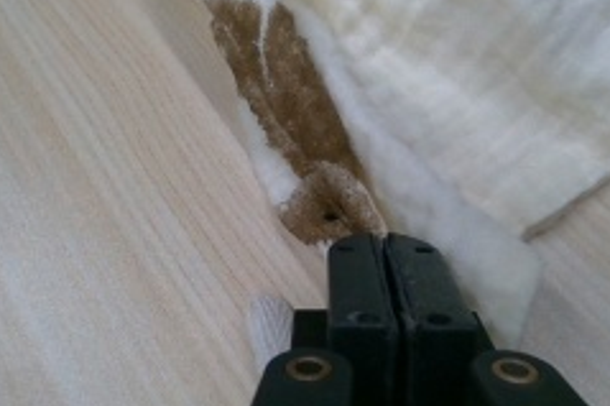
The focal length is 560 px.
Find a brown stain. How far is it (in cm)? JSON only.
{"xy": [330, 210], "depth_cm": 10.3}
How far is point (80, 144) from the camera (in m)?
0.135
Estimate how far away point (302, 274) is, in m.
0.109
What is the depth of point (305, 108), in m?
0.112
